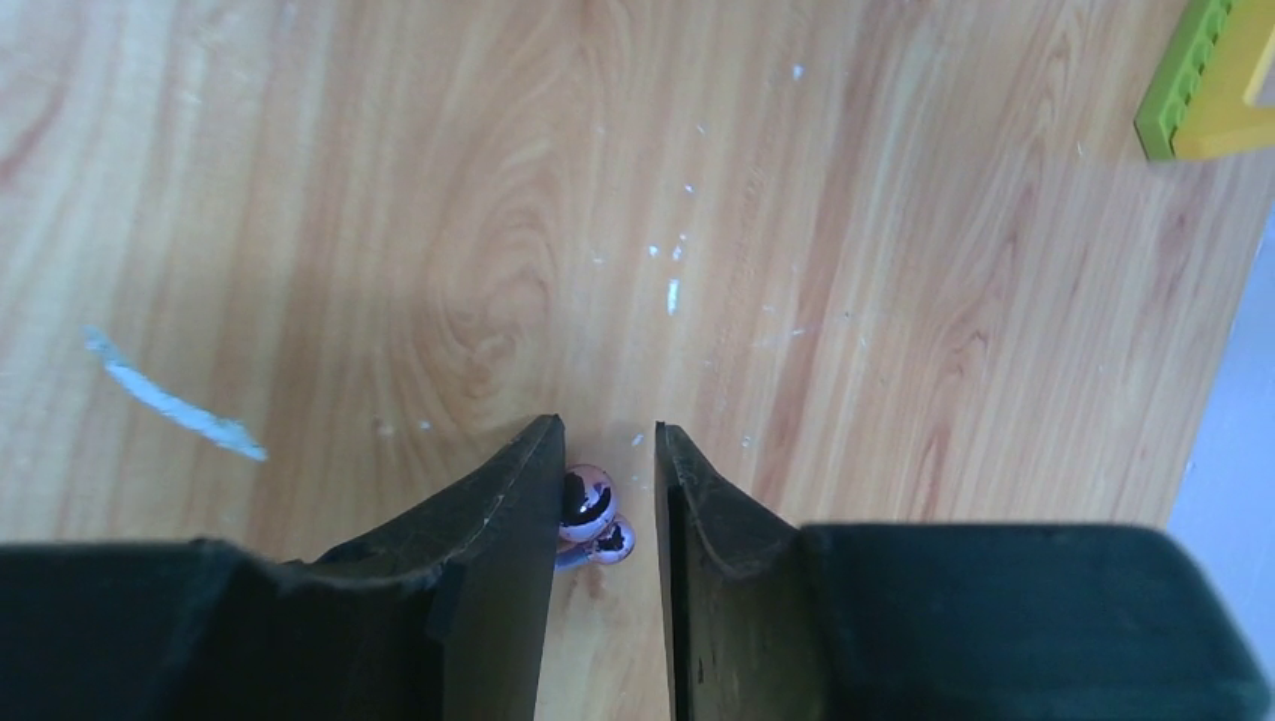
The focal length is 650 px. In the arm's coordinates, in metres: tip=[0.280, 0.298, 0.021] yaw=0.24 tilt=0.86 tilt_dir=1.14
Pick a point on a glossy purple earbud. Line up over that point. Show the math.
Glossy purple earbud: at (587, 484)
Spot straight below the gripper: (582, 422)
Offset right in the picture ≈ -0.003 m
Offset up in the picture ≈ -0.013 m
Picture right, in the arm's axes = (cos(yaw), sin(yaw)) = (cos(0.24), sin(0.24)) = (0.971, 0.238)
Picture up, in the arm's axes = (-sin(yaw), cos(yaw)) = (-0.238, 0.971)
Move = offset right * picture right + offset up * picture up = -0.003 * (0.971, 0.238) + (-0.013) * (-0.238, 0.971) = (0.000, -0.013) m
New position = tip + move = (0.280, 0.298) + (0.000, -0.013) = (0.280, 0.285) m
Length of the move = sqrt(0.000^2 + (-0.013)^2) = 0.013 m
Already lined up (within 0.02 m)? 0.013 < 0.02, so yes
